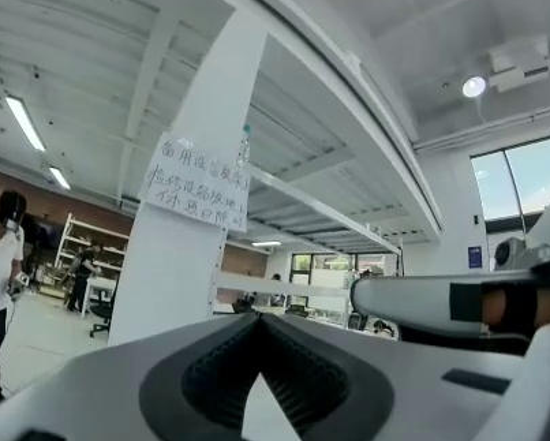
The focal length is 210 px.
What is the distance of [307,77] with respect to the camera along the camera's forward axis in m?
1.095

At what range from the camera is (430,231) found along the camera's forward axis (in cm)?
354.6

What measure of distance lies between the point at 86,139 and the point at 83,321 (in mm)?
3052

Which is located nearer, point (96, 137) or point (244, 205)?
point (244, 205)

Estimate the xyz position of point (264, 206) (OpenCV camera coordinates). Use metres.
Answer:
(-0.063, -0.080, 1.196)

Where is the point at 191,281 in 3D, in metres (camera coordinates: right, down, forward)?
(-0.208, 0.157, 0.484)

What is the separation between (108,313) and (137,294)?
10.027 feet

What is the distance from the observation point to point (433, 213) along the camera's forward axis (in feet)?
11.308

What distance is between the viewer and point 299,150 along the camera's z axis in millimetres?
2263

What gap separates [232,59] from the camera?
665 mm

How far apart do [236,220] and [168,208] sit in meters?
0.192

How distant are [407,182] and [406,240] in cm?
308.1

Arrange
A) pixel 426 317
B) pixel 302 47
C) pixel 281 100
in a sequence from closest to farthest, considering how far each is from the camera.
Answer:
pixel 426 317
pixel 302 47
pixel 281 100

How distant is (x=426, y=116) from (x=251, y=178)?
19.619 ft

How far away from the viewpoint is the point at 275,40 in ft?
2.890

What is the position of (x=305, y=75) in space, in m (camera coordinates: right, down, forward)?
(0.194, -0.874, 1.088)

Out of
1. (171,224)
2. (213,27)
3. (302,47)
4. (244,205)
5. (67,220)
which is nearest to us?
(171,224)

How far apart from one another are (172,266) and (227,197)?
0.791ft

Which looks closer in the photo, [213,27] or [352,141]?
[213,27]

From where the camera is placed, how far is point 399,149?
200.0 cm

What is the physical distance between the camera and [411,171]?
2.351 m

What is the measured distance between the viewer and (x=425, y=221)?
10.280 ft

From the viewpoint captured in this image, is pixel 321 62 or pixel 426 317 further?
pixel 321 62
